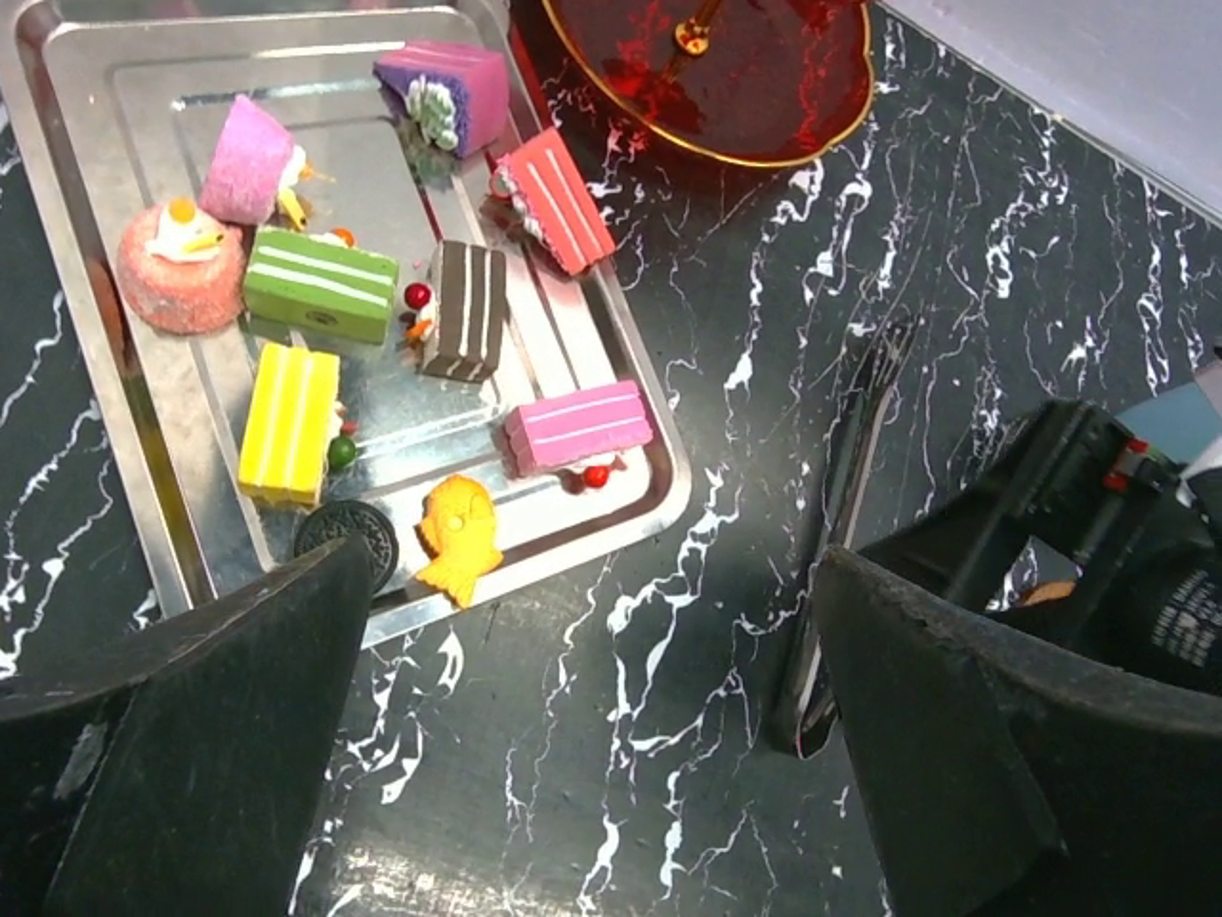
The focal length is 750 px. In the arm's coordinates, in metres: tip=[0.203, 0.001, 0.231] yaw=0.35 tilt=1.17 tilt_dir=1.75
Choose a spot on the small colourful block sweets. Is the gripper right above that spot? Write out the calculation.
Small colourful block sweets: at (319, 283)
Going straight down, the gripper lands at: (427, 621)
Gap right in the picture ≈ -0.061 m
Gap up in the picture ≈ 0.148 m
Picture right, in the arm's axes = (cos(yaw), sin(yaw)) = (cos(0.35), sin(0.35)) = (0.939, 0.343)
Picture up, in the arm's axes = (-sin(yaw), cos(yaw)) = (-0.343, 0.939)
Move = gap right * picture right + gap up * picture up = -0.061 * (0.939, 0.343) + 0.148 * (-0.343, 0.939) = (-0.108, 0.118) m
Goal = tip + move = (0.203, 0.001) + (-0.108, 0.118) = (0.095, 0.119) m
Distance to move = sqrt((-0.108)^2 + 0.118^2) = 0.160 m
Lined up (within 0.02 m)? 0.160 >= 0.02, so no
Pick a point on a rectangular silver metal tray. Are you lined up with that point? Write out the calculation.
Rectangular silver metal tray: at (650, 459)
Going straight down, the gripper lands at: (427, 621)
Gap right in the picture ≈ 0.115 m
Gap up in the picture ≈ 0.090 m
Picture right, in the arm's axes = (cos(yaw), sin(yaw)) = (cos(0.35), sin(0.35)) = (0.939, 0.343)
Picture up, in the arm's axes = (-sin(yaw), cos(yaw)) = (-0.343, 0.939)
Move = gap right * picture right + gap up * picture up = 0.115 * (0.939, 0.343) + 0.090 * (-0.343, 0.939) = (0.077, 0.124) m
Goal = tip + move = (0.203, 0.001) + (0.077, 0.124) = (0.280, 0.125) m
Distance to move = sqrt(0.077^2 + 0.124^2) = 0.146 m
Lined up (within 0.02 m)? 0.146 >= 0.02, so no
